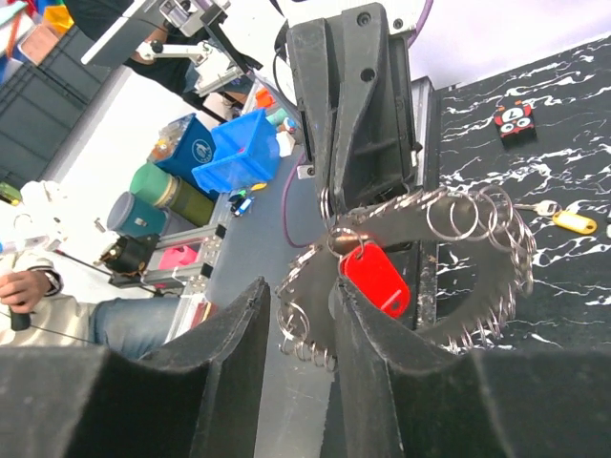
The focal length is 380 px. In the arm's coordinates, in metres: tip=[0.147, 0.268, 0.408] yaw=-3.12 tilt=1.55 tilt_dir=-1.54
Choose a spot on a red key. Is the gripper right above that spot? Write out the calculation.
Red key: pixel (368, 266)
Going straight down, the gripper lands at: (504, 441)
Gap right in the image ≈ 0.016 m (as if seen from straight overhead; perspective puts the point's pixel left of the landing spot)
Gap up in the image ≈ 0.020 m
Image right, in the arm's axes = (cos(yaw), sin(yaw)) = (cos(-3.12), sin(-3.12)) = (-1.000, -0.022)
Image up, in the arm's axes = (-sin(yaw), cos(yaw)) = (0.022, -1.000)
Move = gap right × image right + gap up × image up = 0.016 × (-1.000, -0.022) + 0.020 × (0.022, -1.000) = (-0.016, -0.020) m
Goal = tip + move = (0.147, 0.268) + (-0.016, -0.020) = (0.131, 0.248) m
Length of the move = √((-0.016)² + (-0.020)²) = 0.026 m
Lined up (within 0.02 m)? 0.026 ≥ 0.02, so no
